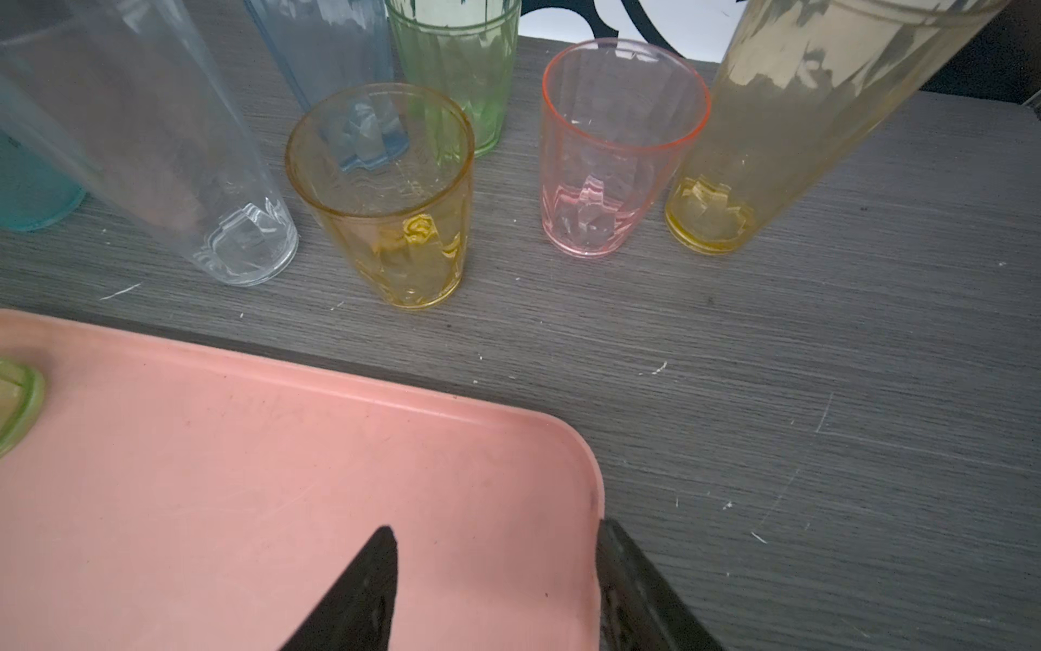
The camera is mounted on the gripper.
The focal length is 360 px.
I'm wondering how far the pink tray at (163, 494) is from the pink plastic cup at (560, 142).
26.0 centimetres
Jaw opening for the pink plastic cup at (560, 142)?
7.2 centimetres
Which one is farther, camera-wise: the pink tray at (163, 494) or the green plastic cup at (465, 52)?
The green plastic cup
